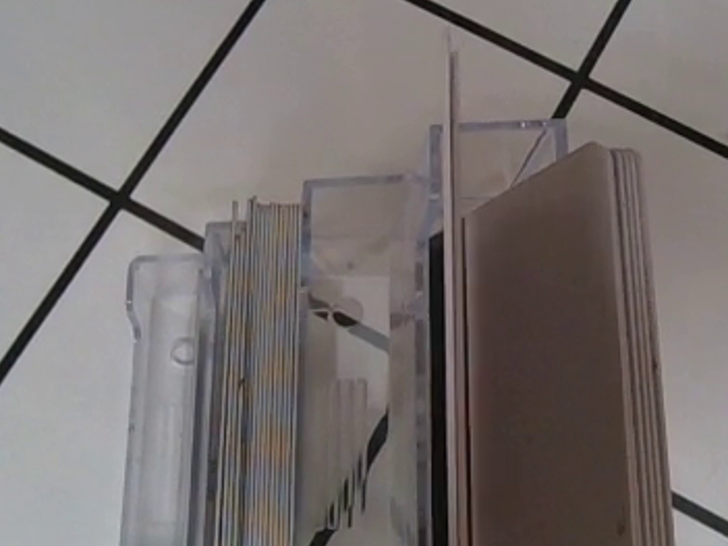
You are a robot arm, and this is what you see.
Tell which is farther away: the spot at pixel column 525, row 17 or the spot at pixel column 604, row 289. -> the spot at pixel column 525, row 17
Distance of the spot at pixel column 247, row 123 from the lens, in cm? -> 25.1 cm
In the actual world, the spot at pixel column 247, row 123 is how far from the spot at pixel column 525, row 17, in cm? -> 9.1 cm
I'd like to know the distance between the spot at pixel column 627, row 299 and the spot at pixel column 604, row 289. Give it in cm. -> 0.3 cm
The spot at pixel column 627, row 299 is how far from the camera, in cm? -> 10.7 cm
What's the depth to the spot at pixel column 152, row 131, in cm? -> 25.3 cm
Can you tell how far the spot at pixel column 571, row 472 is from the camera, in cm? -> 10.8 cm
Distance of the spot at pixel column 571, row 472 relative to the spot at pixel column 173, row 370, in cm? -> 14.4 cm
